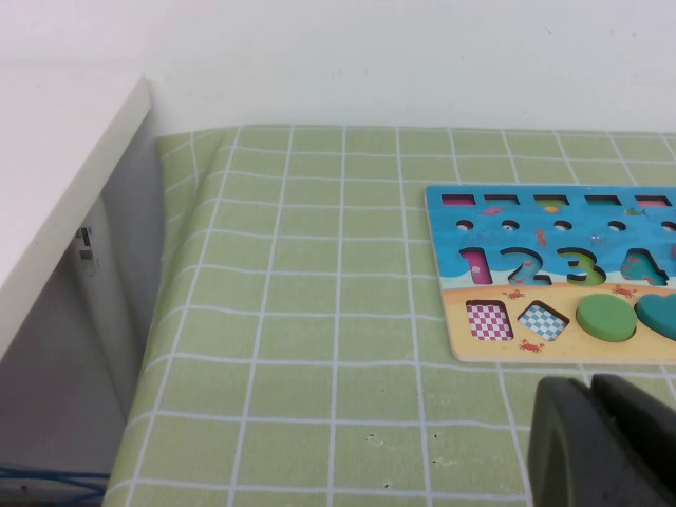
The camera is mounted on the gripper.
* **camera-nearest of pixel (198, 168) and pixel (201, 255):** pixel (201, 255)
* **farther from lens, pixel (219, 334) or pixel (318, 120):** pixel (318, 120)
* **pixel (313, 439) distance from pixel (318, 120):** 36 cm
